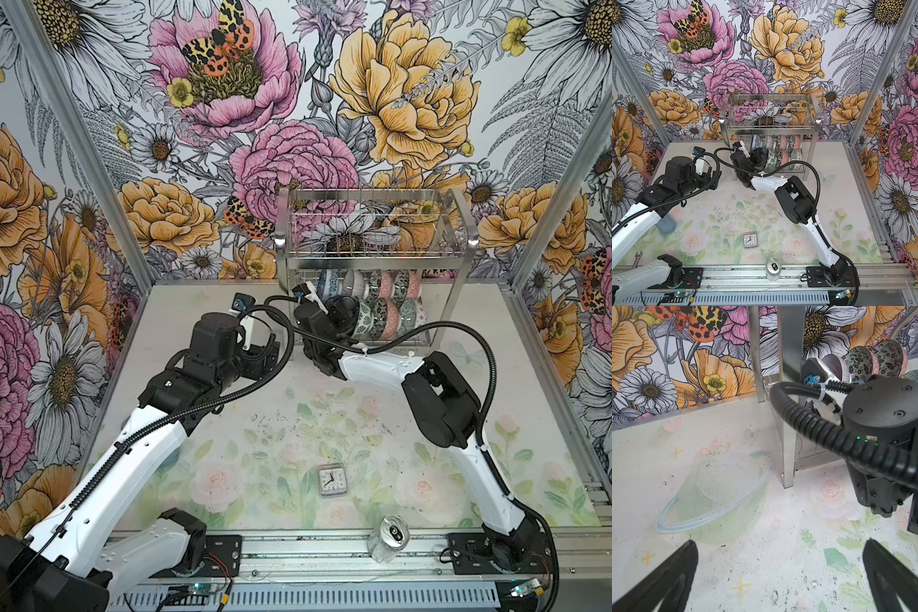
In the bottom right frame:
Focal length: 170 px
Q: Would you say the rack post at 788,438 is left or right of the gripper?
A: right
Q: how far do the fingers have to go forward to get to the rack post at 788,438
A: 16.2 cm
